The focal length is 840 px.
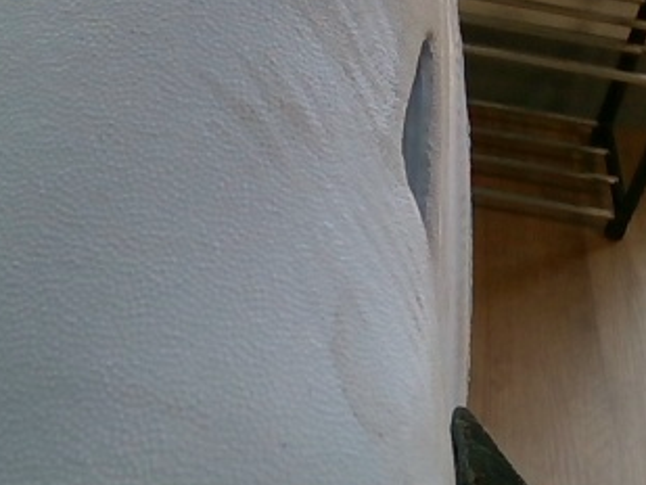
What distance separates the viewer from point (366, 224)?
0.240 ft

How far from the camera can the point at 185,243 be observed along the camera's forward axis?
6.8 centimetres

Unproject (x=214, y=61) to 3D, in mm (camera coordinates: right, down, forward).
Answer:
(-9, -16, 73)

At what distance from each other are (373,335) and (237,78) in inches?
0.99

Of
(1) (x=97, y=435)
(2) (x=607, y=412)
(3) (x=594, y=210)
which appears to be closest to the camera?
(1) (x=97, y=435)

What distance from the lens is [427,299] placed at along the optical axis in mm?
76

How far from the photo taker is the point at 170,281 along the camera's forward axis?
0.219 feet

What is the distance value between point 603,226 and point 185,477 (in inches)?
32.84

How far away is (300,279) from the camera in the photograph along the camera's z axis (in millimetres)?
69

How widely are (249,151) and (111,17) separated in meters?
0.017

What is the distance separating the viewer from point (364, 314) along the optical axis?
7.0 cm

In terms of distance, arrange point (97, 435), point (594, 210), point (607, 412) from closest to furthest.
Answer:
point (97, 435)
point (607, 412)
point (594, 210)

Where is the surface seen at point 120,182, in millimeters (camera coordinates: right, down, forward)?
(-17, -5, 69)

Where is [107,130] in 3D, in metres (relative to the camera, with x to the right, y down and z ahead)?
(-0.018, -0.009, 0.071)

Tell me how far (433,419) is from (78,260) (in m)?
0.034

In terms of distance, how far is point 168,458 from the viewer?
0.061m

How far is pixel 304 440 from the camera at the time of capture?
0.064 metres

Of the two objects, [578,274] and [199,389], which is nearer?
[199,389]

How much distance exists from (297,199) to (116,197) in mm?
15

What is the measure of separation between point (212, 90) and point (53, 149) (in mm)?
14

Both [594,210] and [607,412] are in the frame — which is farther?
[594,210]

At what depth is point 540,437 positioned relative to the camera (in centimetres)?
64.6
